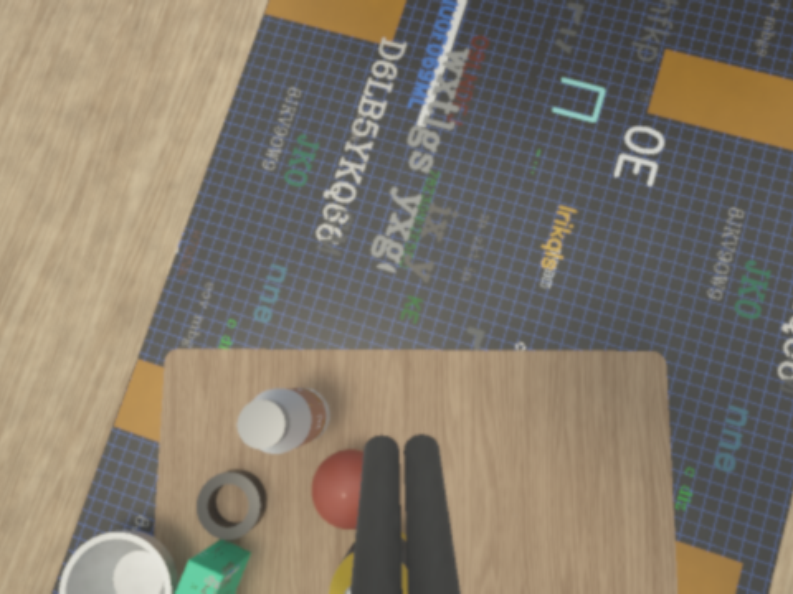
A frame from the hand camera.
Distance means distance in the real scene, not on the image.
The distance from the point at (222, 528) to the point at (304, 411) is 13 centimetres.
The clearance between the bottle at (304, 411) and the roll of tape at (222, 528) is 4 centimetres.
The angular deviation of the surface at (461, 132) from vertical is 90°.
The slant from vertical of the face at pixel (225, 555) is 0°.
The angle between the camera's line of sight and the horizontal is 81°.
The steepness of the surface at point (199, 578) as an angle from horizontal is 0°.
